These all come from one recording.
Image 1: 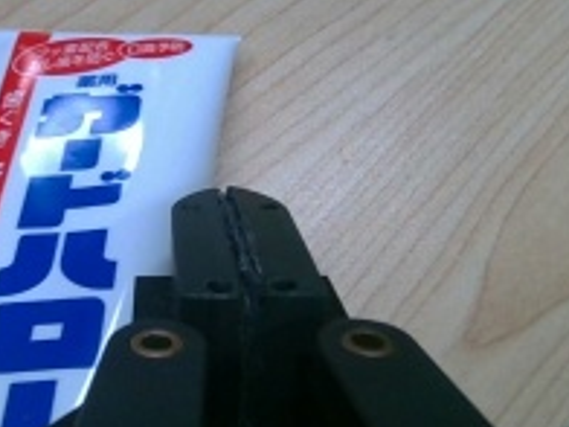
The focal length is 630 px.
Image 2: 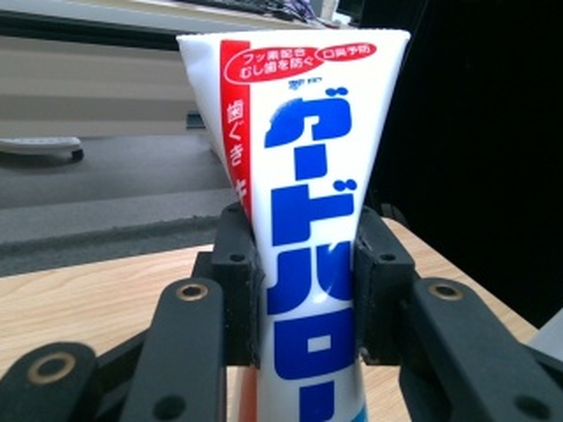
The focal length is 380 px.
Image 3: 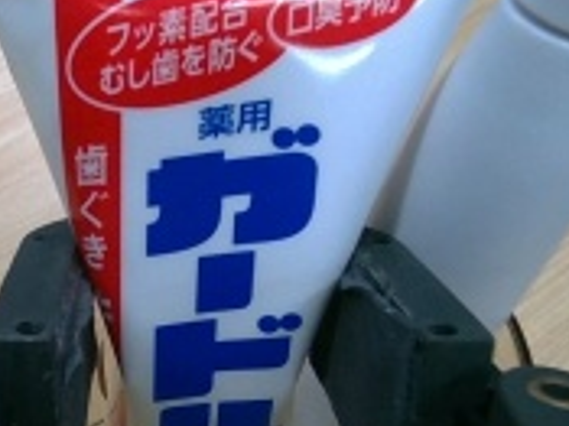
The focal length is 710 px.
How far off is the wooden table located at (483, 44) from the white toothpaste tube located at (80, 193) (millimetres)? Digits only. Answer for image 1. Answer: 110
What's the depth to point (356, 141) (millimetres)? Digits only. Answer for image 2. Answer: 87
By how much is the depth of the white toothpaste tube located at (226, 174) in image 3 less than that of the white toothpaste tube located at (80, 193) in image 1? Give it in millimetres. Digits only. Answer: 34
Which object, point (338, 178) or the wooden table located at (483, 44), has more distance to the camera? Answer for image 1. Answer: wooden table located at (483, 44)
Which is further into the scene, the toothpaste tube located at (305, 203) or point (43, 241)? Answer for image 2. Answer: point (43, 241)
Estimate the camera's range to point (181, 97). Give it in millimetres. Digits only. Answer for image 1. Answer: 129
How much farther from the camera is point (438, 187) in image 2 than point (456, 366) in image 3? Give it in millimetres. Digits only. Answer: 1142
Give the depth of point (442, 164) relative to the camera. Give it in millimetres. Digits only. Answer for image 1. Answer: 153
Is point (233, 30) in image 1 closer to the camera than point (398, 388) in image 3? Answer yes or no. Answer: No.
